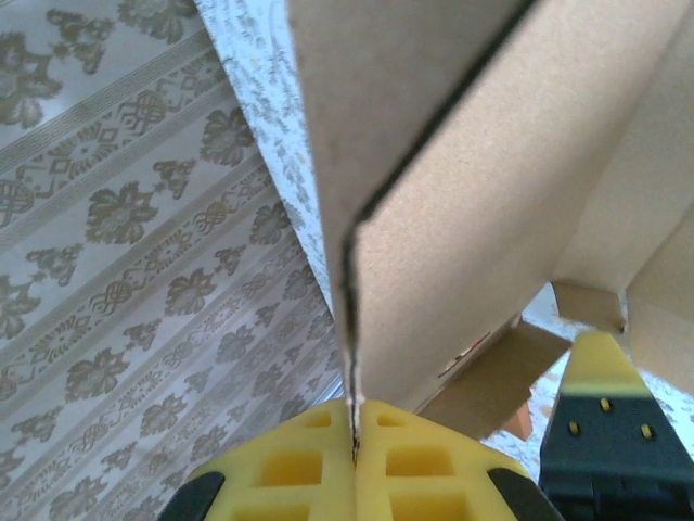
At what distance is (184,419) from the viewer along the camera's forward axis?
24.50 inches

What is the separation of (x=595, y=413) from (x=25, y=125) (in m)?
0.420

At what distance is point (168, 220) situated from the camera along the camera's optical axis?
1.482 feet

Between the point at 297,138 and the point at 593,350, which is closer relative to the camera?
the point at 593,350

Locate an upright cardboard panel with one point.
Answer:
(465, 216)

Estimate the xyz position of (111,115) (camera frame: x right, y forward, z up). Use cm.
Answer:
(-20.7, 36.3, 12.5)

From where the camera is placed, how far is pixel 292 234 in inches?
24.12

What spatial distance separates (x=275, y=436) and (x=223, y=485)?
0.015 m

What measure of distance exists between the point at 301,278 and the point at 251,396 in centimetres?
23.0

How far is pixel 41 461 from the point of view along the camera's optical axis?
1.547ft

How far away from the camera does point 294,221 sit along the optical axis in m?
0.562

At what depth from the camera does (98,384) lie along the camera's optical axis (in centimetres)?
48.1

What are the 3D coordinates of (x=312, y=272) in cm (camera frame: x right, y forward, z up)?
(-6.1, 69.3, -2.1)

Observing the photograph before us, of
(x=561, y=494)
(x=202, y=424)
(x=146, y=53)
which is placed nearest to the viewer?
(x=561, y=494)

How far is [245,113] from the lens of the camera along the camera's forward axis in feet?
1.430

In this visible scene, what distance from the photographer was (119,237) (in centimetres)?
42.0

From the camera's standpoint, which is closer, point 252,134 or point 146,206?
point 146,206

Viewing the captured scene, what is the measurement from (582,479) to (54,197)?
42.4 cm
